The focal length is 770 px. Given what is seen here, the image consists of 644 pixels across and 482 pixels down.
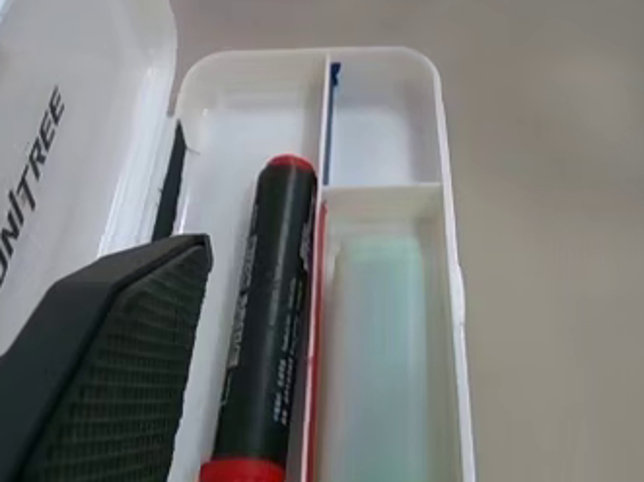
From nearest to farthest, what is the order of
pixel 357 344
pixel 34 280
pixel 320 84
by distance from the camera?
pixel 34 280, pixel 357 344, pixel 320 84

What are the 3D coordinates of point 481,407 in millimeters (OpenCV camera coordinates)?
(41, 42, 194)

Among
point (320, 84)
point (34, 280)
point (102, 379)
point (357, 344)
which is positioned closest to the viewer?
point (102, 379)

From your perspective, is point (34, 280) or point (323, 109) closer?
point (34, 280)

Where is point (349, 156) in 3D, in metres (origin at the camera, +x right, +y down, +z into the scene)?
(0.009, -0.027, 0.244)

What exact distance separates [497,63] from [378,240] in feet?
0.295

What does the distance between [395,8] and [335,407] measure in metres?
0.164

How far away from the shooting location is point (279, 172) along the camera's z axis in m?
0.224

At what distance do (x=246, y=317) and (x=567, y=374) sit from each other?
0.085 metres

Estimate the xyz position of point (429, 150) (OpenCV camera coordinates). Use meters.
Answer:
(0.034, -0.029, 0.240)

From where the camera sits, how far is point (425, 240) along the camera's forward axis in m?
0.222

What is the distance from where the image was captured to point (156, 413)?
8.6 centimetres

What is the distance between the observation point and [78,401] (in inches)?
2.69

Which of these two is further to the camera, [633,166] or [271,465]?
[633,166]

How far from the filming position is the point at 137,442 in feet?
0.263

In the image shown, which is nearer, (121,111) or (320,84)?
(121,111)

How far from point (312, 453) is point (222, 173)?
9.8cm

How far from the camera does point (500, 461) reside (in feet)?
0.611

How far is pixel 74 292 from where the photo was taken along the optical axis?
0.259ft

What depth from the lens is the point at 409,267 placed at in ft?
0.709

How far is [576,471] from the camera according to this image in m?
0.183

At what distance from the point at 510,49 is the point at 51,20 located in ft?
0.537

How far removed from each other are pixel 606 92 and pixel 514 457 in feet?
0.441
